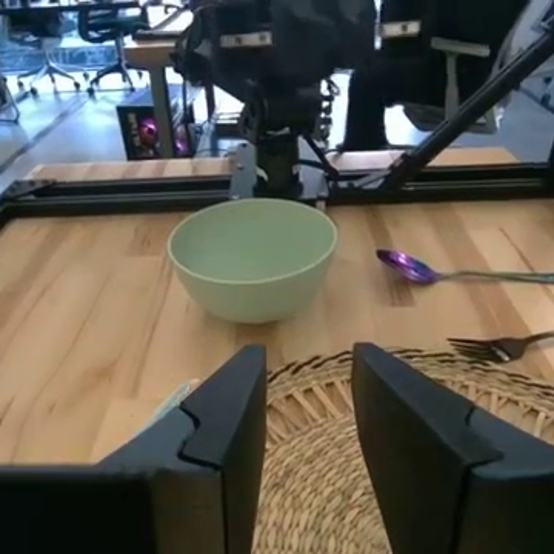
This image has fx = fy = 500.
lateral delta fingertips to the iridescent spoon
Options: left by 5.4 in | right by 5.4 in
right by 5.4 in

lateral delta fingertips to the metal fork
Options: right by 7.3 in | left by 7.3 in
right by 7.3 in

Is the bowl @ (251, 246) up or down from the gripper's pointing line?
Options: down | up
down

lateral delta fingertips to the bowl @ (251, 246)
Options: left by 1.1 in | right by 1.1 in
left by 1.1 in

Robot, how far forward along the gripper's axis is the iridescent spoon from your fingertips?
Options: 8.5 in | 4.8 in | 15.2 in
15.2 in

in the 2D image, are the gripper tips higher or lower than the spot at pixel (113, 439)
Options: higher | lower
higher

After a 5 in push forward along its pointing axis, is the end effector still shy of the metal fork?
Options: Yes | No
Yes

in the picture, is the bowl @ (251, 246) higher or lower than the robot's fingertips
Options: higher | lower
higher

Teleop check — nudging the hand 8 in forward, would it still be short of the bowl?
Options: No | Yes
Yes

